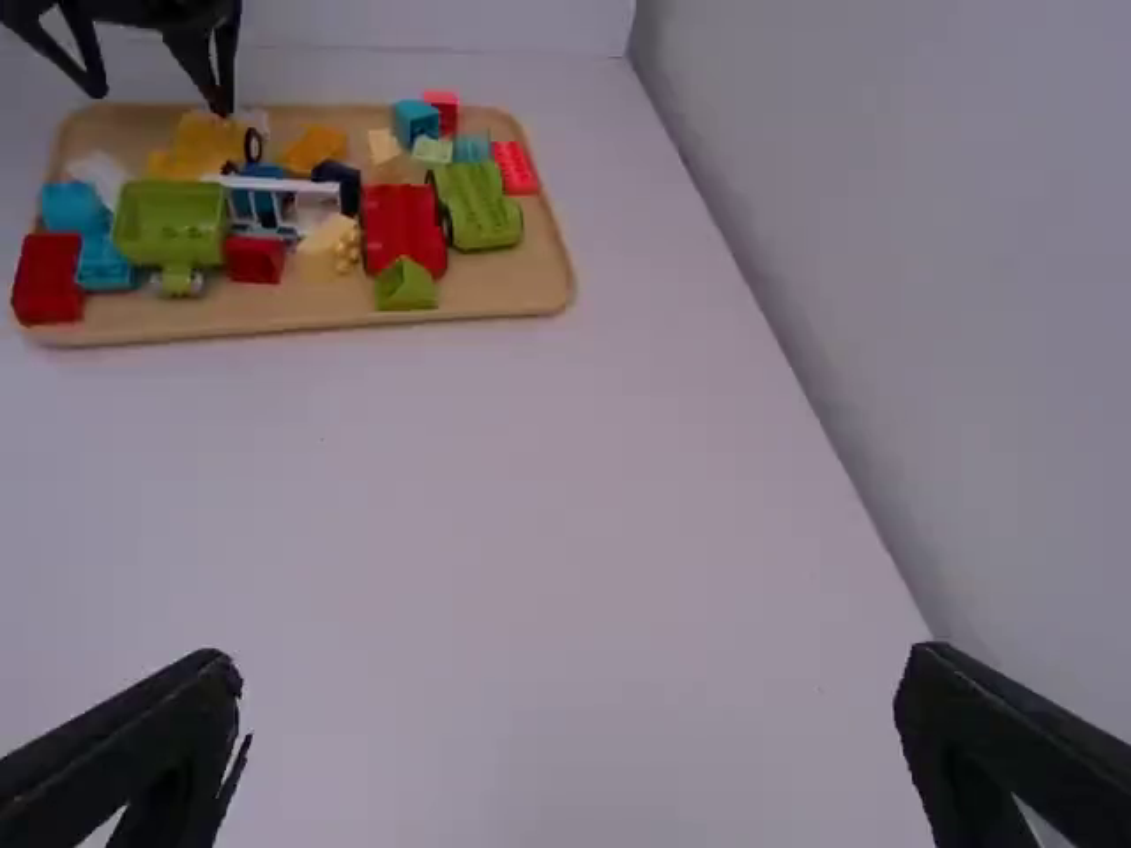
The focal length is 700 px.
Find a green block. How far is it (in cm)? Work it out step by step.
Location: (407, 287)
Endpoints: (375, 283), (433, 283)
Size in the image = 433 - 375 = 58 px
Actual size ≈ 4.2 cm
Distance = focal length · actual size / size in the image = 700 · 4.2 / 58 = 50.7 cm
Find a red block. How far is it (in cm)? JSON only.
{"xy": [45, 290], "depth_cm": 43.9}
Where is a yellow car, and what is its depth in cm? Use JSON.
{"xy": [209, 142], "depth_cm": 54.6}
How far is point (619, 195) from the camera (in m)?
0.634
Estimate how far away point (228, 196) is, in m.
0.493
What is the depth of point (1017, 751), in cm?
7.1
